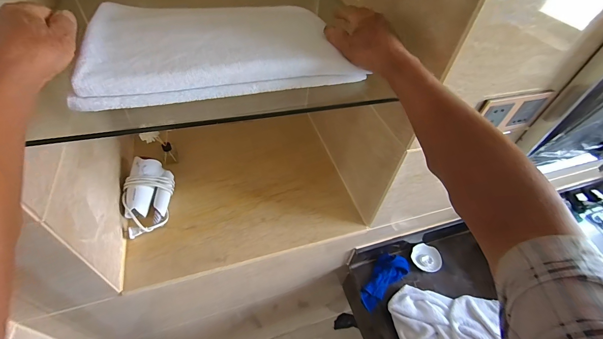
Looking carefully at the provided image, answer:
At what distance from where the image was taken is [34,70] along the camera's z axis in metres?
0.30

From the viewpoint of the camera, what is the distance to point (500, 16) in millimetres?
398

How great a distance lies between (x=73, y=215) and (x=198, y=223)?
291 millimetres

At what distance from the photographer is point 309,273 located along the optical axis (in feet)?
5.10

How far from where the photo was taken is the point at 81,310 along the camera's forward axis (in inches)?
30.75

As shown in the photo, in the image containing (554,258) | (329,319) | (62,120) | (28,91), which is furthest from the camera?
(329,319)

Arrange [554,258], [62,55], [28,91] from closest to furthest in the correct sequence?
[554,258]
[28,91]
[62,55]

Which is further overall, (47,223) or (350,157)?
(350,157)

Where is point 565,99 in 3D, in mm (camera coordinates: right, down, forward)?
(552, -147, 597)

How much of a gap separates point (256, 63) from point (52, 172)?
35.7 centimetres

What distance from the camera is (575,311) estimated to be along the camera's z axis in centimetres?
22.6

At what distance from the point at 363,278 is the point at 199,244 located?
0.53 meters

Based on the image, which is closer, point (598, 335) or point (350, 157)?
point (598, 335)

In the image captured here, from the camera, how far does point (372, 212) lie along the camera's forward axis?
29.28 inches

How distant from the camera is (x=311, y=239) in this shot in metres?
0.75

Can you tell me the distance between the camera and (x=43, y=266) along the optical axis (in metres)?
0.68

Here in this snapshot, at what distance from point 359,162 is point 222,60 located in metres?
0.48

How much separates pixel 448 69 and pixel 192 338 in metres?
1.54

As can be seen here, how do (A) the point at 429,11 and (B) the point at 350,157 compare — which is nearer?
(A) the point at 429,11

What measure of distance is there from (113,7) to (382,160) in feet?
1.96

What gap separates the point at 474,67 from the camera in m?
0.47

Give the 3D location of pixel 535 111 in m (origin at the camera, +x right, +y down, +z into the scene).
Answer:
(0.490, -0.121, 0.600)

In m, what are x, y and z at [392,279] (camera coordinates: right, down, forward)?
(0.290, 0.351, 0.906)
